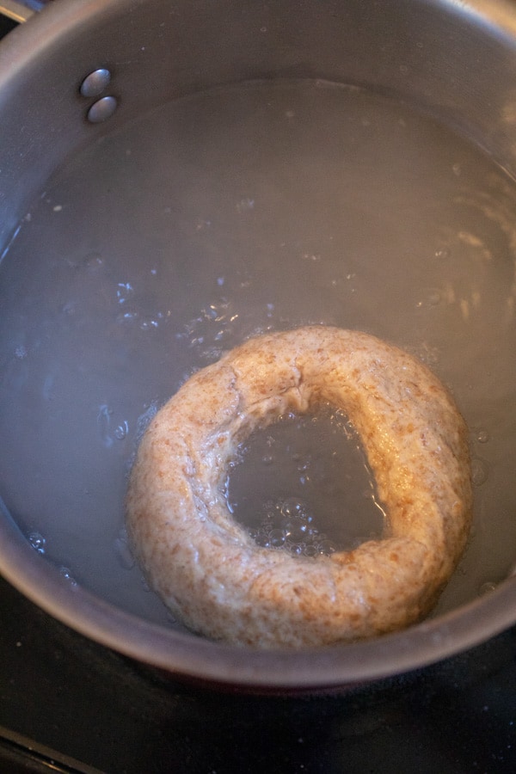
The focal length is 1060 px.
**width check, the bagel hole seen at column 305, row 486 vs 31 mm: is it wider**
Yes.

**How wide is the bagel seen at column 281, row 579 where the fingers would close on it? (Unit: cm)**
Around 11.1 cm.

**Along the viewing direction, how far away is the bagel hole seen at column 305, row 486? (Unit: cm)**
Around 35.0 cm.

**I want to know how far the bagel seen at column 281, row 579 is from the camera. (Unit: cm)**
Around 31.2 cm.

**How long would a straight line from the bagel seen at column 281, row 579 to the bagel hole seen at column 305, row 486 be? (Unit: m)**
Around 0.046 m.

